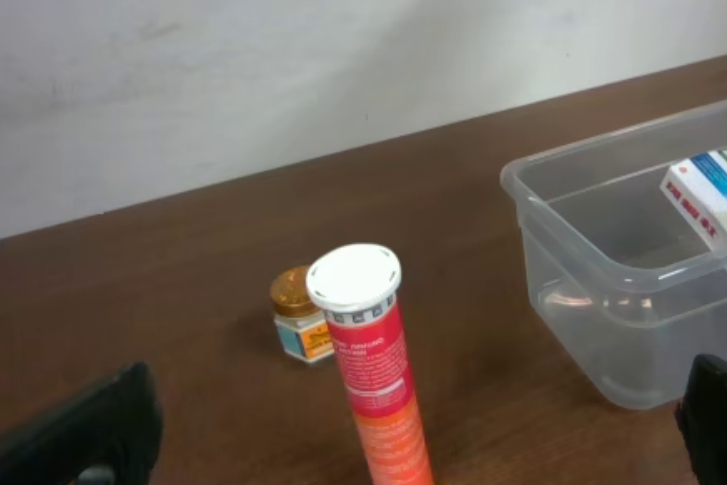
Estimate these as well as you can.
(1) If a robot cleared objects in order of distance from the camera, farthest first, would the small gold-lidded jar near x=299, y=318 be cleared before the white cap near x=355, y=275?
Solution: yes
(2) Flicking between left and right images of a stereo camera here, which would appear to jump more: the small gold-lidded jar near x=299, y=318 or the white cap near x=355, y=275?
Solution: the white cap
